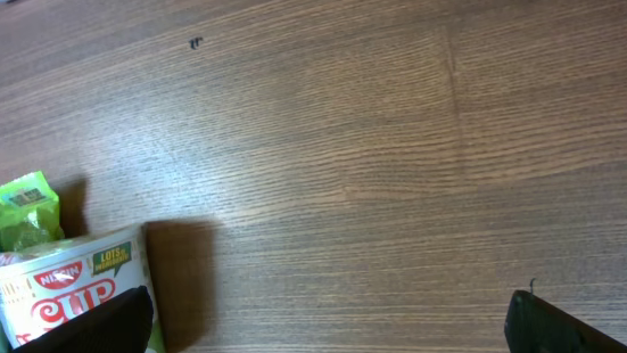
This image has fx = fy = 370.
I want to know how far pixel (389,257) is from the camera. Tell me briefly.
From the lens, pixel (389,257) is about 23.2 cm away.
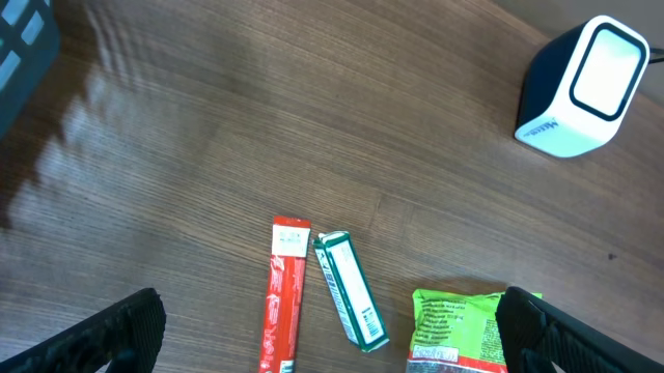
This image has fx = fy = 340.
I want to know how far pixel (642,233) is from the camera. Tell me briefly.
From the lens, pixel (642,233) is about 42.9 cm away.
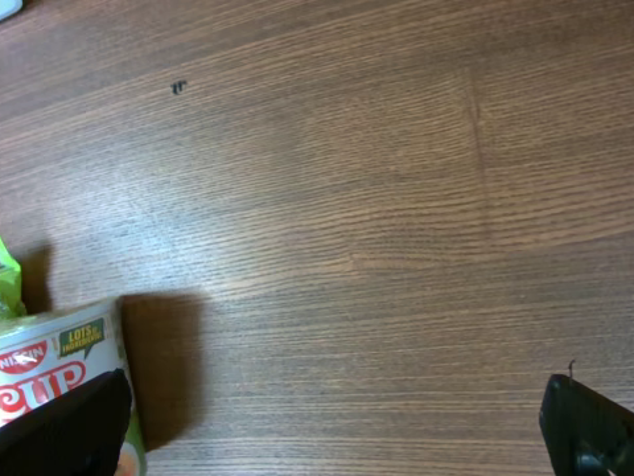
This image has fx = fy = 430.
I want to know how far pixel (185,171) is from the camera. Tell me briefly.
From the lens, pixel (185,171) is about 27.2 cm away.
